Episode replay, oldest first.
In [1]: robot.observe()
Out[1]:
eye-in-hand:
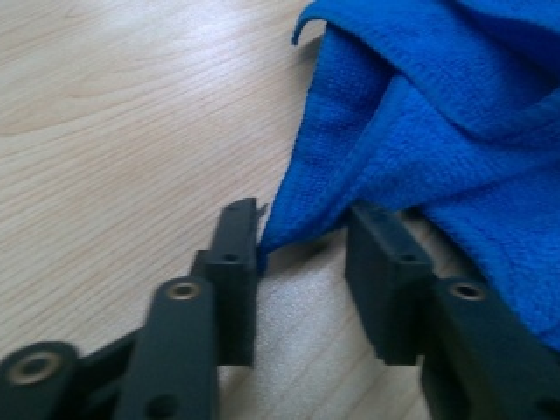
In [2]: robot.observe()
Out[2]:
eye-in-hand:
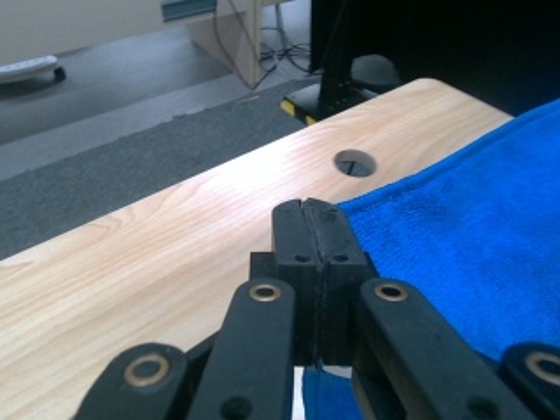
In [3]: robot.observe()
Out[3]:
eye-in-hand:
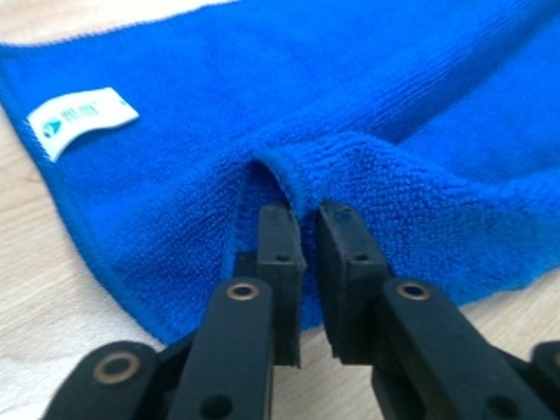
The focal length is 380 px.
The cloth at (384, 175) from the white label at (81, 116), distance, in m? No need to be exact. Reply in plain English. Just about 0.11 m.
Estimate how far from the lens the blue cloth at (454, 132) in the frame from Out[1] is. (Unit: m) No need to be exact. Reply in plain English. Looks like 0.10 m.
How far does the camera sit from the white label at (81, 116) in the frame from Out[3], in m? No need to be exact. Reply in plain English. It's 0.13 m away.
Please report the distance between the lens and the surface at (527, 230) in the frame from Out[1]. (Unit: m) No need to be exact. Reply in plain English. Roughly 0.10 m from the viewpoint.
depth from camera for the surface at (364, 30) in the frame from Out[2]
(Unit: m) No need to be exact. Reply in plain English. Close to 1.51 m.
